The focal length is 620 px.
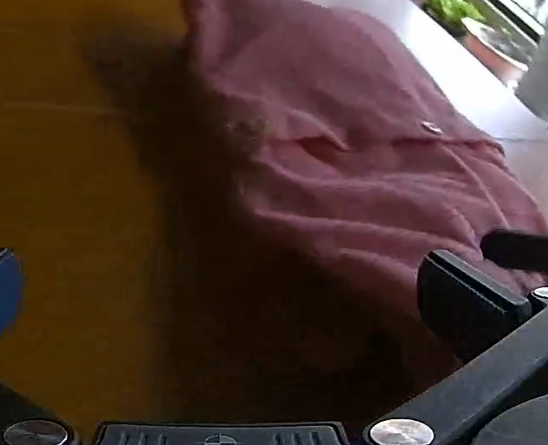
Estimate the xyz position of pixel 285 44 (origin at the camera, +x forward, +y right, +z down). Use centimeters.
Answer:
(32.0, 0.7, -9.3)

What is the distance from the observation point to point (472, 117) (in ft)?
1.574

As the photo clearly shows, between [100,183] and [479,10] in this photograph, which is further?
[479,10]

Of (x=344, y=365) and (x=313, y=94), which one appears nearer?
(x=344, y=365)

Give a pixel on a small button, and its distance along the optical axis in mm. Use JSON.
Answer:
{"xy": [431, 129], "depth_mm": 324}

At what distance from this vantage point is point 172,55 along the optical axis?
1.142 feet

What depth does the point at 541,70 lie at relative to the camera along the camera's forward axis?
1.989m

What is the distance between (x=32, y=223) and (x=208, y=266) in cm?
6.9

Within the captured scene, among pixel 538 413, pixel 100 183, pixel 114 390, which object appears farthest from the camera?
pixel 100 183

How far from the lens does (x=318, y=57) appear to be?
324 mm

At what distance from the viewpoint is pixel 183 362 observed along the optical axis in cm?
20.4

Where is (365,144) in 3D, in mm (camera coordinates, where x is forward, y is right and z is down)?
(304, 45, -38)

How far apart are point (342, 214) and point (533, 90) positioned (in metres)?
2.041

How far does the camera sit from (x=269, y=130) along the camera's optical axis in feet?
0.905

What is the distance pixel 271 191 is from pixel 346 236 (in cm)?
3.8

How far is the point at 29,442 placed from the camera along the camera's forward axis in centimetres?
6.4

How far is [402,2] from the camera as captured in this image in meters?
0.664

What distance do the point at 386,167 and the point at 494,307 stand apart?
19.3cm
